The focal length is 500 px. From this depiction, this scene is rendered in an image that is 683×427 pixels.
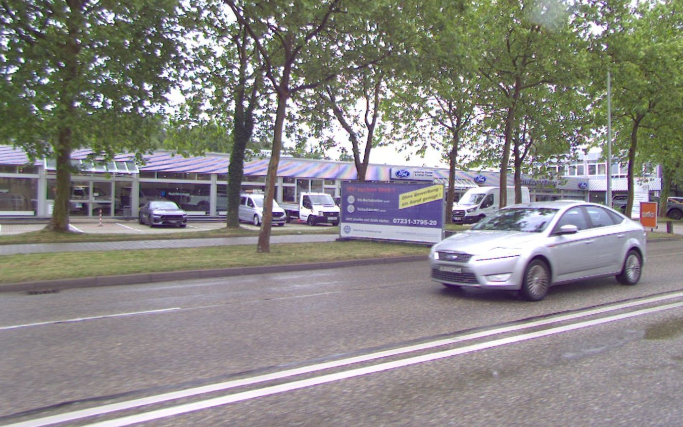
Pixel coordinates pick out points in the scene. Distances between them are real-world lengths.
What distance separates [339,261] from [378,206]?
3947 mm

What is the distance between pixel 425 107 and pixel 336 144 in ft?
36.1

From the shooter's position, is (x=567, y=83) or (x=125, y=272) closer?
(x=125, y=272)

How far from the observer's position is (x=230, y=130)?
21.6 m

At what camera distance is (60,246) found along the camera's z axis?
1269 centimetres

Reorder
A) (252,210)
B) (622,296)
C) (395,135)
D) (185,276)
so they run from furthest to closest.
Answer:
(252,210) → (395,135) → (185,276) → (622,296)

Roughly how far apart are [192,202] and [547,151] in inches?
907

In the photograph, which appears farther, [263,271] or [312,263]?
[312,263]

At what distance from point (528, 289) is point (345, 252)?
5774 millimetres

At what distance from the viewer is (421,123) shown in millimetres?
27916

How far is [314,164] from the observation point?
37.4m

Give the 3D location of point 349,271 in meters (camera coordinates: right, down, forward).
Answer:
(0.15, 1.17, 10.50)

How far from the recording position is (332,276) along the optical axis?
984cm

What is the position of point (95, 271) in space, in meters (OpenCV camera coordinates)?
(-4.74, 1.07, 9.49)

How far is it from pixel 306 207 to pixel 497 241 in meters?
23.2

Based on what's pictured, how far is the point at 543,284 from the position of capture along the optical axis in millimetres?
7997

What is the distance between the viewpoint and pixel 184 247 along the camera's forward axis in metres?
13.1

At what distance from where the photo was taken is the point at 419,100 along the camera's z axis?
87.9ft

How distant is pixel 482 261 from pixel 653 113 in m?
18.2

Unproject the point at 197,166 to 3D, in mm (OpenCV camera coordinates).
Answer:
(-9492, -2965, 32278)

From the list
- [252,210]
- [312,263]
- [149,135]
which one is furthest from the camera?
[252,210]

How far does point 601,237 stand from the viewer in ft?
28.5
